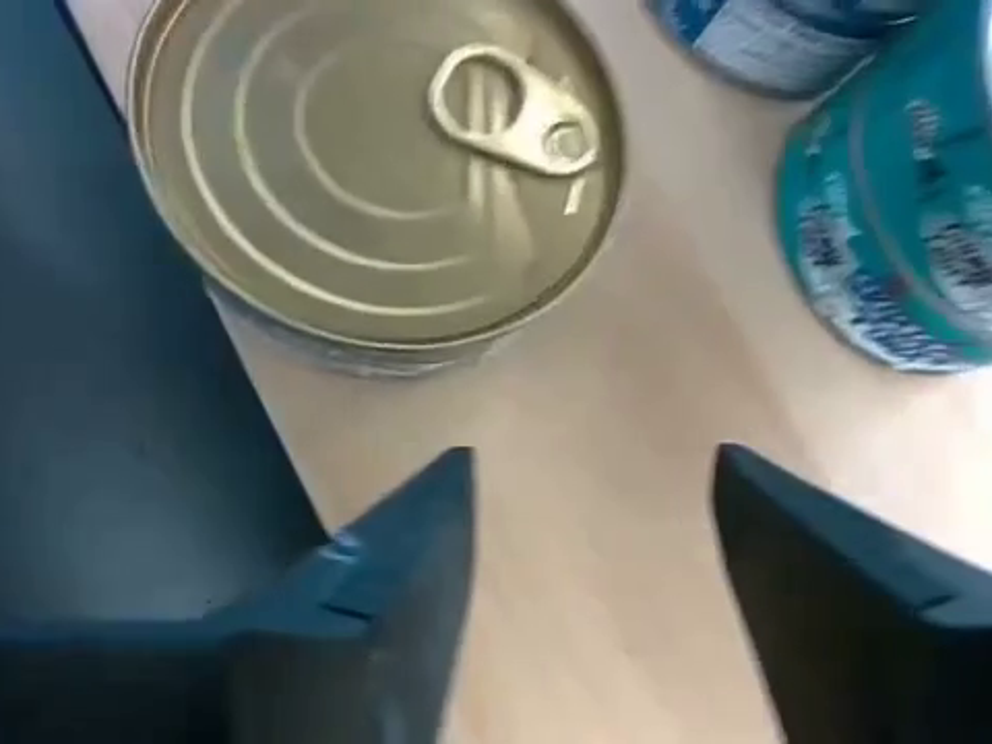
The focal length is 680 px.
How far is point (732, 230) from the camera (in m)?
0.172
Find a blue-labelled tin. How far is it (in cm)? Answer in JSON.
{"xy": [864, 298], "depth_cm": 15.8}
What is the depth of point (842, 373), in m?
0.173
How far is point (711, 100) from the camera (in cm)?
17.9
